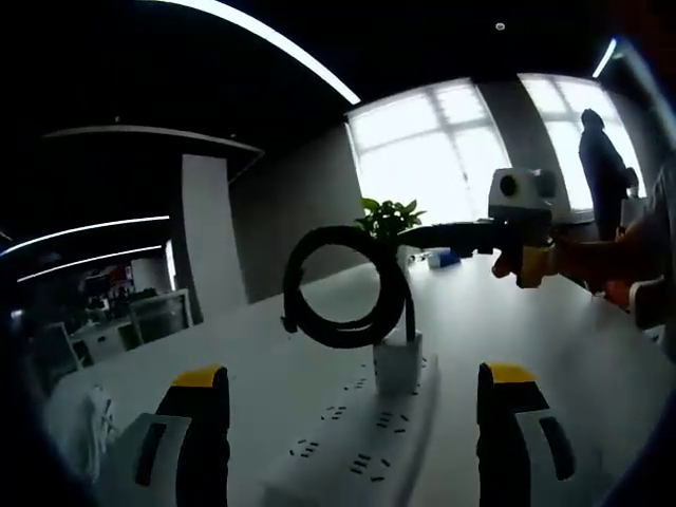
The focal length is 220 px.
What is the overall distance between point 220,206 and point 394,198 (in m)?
2.122

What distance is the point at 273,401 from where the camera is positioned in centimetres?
22.4

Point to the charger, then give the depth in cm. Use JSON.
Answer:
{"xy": [397, 361], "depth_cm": 15.8}

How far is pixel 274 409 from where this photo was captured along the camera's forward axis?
8.22 inches

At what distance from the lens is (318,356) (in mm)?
339

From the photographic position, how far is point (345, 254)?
103.58 inches

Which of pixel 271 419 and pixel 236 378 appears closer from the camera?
pixel 271 419

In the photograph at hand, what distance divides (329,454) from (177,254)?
2957 mm

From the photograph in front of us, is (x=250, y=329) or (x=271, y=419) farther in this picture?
(x=250, y=329)

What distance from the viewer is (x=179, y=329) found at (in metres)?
1.091

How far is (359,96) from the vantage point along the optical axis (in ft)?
6.391

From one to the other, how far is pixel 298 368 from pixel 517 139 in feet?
8.546

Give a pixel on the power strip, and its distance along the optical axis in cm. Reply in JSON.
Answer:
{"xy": [364, 439], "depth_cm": 12.0}

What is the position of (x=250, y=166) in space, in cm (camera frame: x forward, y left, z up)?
(312.1, 157.7, 161.5)

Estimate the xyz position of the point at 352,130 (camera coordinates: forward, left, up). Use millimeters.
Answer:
(2375, -48, 1656)

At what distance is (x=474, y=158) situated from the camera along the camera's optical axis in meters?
1.836

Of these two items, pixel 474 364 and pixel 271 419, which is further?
pixel 474 364

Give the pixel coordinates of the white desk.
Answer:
(592, 359)

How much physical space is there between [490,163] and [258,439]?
2.538 m

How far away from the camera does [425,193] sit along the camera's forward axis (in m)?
2.147
